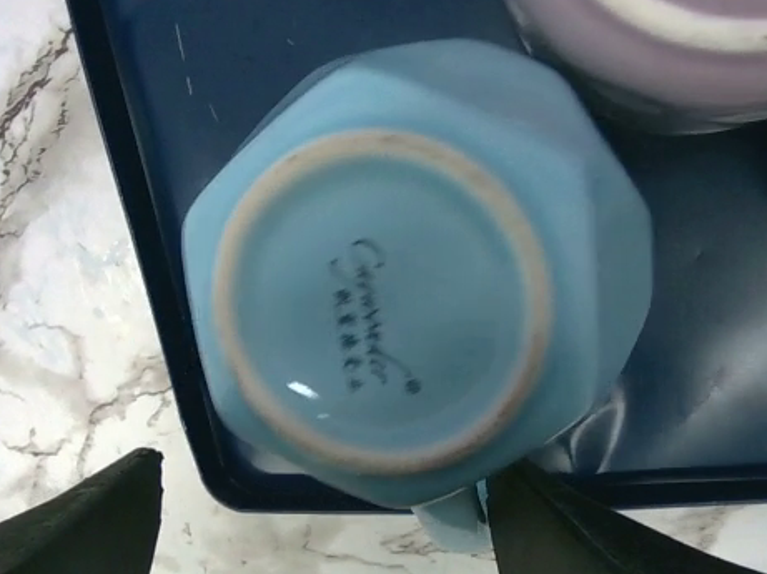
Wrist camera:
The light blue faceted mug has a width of 6.0 cm.
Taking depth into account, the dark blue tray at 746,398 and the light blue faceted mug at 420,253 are 13.8 cm apart.
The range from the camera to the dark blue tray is 18.0 cm.
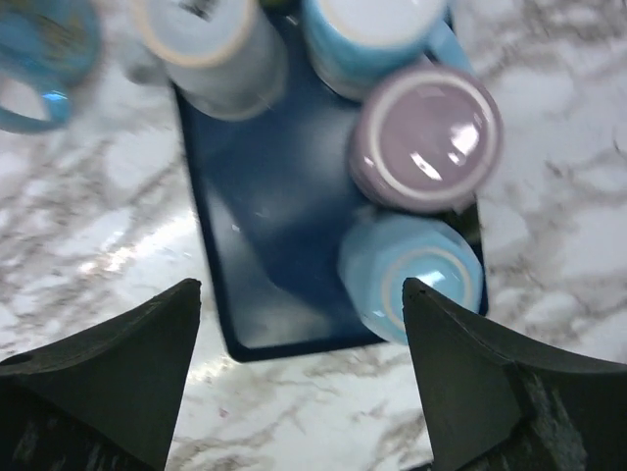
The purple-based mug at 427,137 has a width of 8.2 cm.
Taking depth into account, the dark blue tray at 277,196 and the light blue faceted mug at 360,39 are 13.5 cm apart.
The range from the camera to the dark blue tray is 30.7 cm.
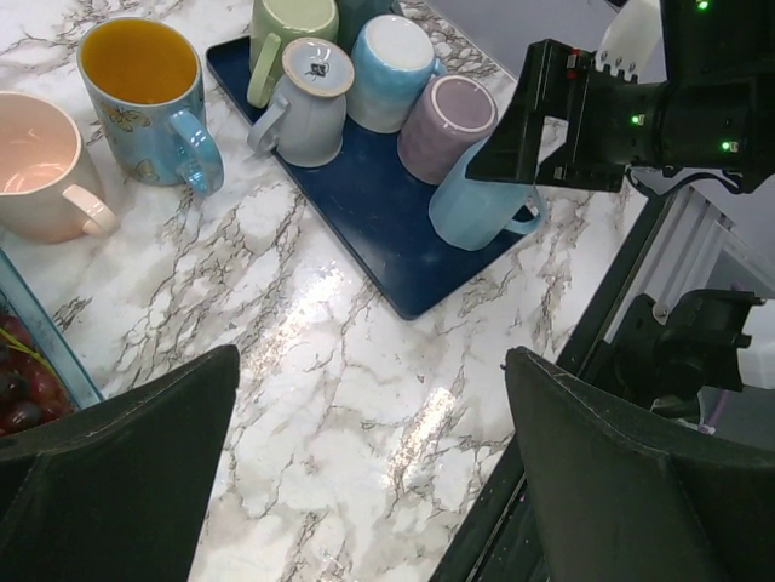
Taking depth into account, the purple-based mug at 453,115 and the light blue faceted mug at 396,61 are 7.8 cm apart.
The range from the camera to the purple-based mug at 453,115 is 46.9 cm.
